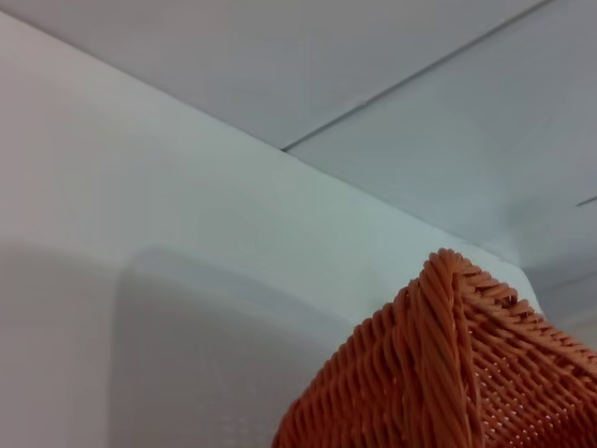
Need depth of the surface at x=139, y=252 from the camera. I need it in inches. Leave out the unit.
11.7
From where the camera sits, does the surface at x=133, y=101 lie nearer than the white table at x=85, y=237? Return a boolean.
false
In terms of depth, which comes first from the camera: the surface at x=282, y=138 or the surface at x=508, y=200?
surface at x=282, y=138
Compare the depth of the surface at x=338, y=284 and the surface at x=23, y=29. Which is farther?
surface at x=338, y=284
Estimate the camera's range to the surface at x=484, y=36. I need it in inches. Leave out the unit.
15.4
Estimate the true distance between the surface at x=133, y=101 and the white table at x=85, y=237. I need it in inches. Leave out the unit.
3.8
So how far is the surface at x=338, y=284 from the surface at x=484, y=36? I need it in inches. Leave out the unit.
7.2
